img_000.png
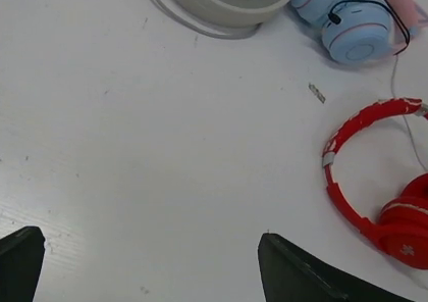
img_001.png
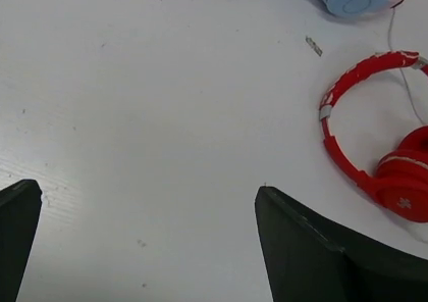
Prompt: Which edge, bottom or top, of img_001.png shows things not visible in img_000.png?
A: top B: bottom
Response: B

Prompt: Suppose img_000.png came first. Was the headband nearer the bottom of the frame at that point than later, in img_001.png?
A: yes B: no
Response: A

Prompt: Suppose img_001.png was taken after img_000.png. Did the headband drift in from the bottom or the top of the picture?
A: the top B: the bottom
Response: B

